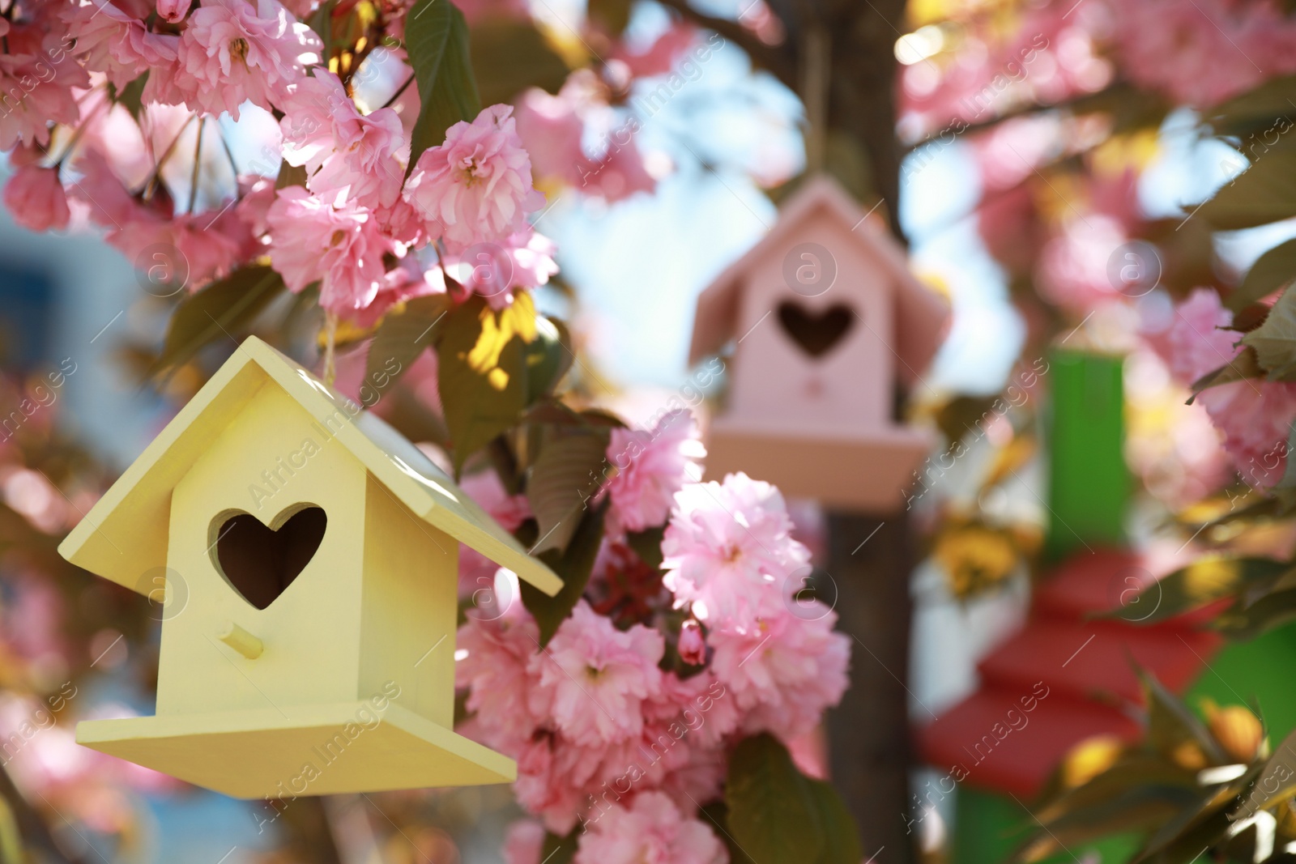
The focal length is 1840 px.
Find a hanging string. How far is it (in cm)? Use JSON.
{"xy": [816, 92], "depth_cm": 95.5}
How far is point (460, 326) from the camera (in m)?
0.629
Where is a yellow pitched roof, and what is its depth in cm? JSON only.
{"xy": [206, 414], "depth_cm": 58.8}
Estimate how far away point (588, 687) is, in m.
0.604
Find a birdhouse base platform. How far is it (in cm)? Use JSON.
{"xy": [298, 751], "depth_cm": 55.6}
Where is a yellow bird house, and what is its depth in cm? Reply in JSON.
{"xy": [293, 591], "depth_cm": 57.1}
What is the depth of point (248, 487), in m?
0.591
